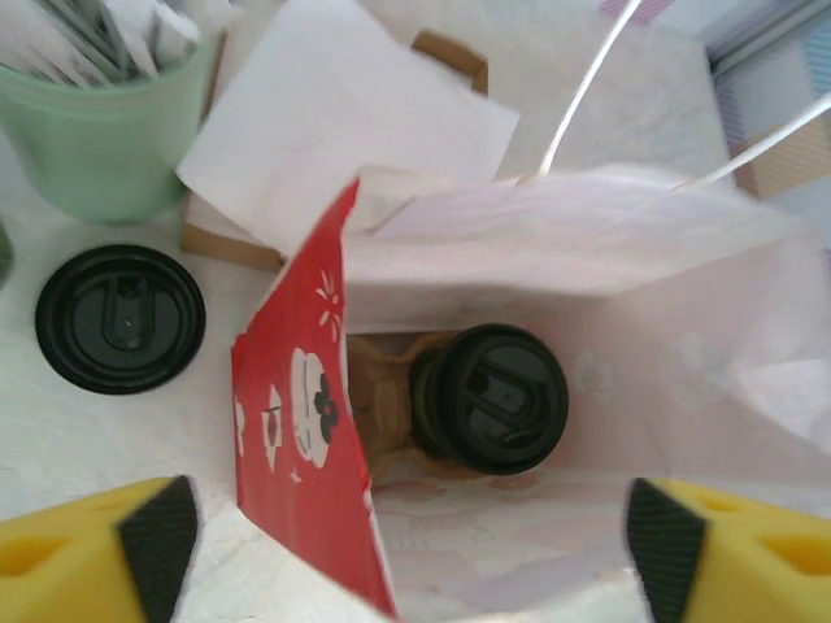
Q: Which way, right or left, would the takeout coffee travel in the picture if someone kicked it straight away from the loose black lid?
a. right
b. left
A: a. right
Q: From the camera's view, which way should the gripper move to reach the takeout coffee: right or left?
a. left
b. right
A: b. right
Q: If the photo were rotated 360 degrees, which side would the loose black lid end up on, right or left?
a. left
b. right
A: a. left
